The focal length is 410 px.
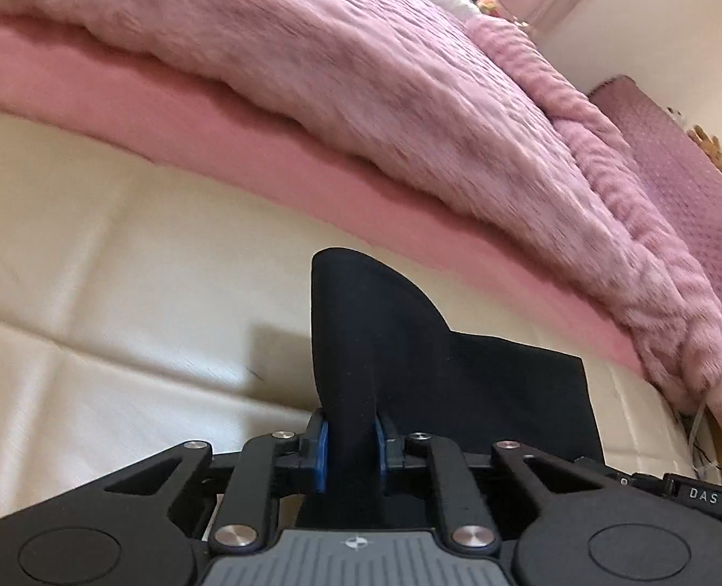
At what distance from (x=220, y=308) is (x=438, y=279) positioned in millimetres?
204

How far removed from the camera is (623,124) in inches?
67.63

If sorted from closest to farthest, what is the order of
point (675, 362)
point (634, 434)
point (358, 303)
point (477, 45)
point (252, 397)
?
1. point (358, 303)
2. point (252, 397)
3. point (634, 434)
4. point (675, 362)
5. point (477, 45)

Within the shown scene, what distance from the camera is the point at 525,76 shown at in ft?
4.15

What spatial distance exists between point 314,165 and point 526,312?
27.3 centimetres

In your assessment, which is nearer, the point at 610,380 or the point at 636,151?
the point at 610,380

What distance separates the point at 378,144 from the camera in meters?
0.33

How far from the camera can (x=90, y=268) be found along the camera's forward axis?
0.616 ft

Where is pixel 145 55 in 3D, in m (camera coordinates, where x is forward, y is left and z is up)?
(0.256, 0.175, 0.200)

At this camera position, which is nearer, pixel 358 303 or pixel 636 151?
pixel 358 303

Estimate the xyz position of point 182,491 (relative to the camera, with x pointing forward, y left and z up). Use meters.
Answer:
(0.069, 0.037, -0.040)

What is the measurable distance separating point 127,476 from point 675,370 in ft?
2.67

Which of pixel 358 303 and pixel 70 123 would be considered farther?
pixel 70 123

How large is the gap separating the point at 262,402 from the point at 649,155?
2134 millimetres

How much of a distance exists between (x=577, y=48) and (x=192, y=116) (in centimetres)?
238.6

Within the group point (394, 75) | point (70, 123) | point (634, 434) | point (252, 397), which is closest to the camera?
point (252, 397)

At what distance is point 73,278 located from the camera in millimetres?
179

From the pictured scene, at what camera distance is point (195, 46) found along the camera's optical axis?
9.94 inches

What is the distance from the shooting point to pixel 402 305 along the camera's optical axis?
187mm

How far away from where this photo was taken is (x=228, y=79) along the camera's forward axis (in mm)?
279

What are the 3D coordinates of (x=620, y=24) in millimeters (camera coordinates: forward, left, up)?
(1549, -1471, 1569)

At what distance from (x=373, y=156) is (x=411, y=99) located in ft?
0.21

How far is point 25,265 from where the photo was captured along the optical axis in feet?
0.54
